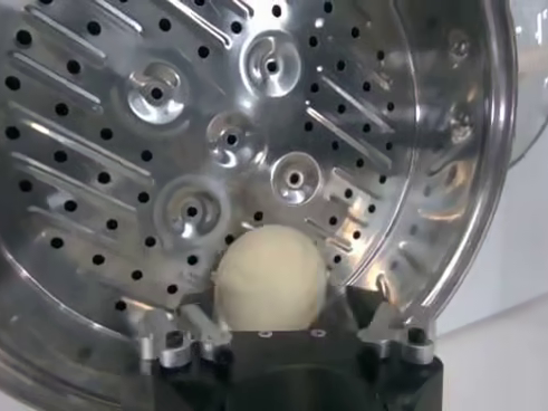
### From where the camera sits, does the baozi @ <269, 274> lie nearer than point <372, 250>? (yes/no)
Yes

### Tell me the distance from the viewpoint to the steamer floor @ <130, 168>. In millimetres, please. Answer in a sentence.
The estimated depth of the steamer floor @ <130, 168> from the camera is 214 millimetres.

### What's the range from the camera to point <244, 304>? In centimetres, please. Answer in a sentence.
Relative to the camera, point <244, 304> sits at a depth of 22.9 centimetres.

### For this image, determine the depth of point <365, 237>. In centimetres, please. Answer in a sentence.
Looking through the camera, point <365, 237> is about 28.4 centimetres away.

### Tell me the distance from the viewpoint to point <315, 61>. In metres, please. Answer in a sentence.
Relative to the camera, point <315, 61> sits at a depth of 0.240 metres.

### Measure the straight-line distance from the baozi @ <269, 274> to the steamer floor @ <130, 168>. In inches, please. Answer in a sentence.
A straight line from the baozi @ <269, 274> to the steamer floor @ <130, 168> would be 4.2 inches long.

